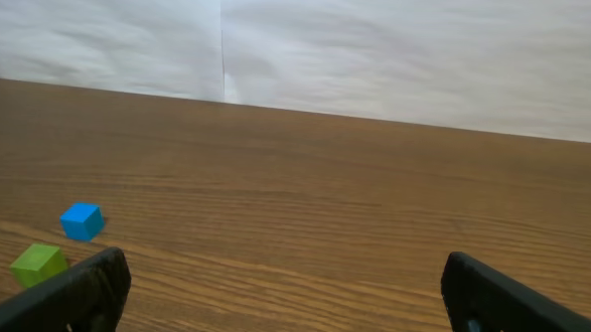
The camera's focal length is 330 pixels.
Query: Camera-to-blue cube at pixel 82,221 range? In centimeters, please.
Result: 32.0cm
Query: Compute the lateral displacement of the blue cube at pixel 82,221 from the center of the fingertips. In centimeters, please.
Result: 20.0cm to the left
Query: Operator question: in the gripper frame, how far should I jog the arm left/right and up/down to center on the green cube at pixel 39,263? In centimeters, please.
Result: 20.4cm to the left, then 12.5cm down
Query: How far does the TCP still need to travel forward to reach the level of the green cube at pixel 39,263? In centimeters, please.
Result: 12.4cm
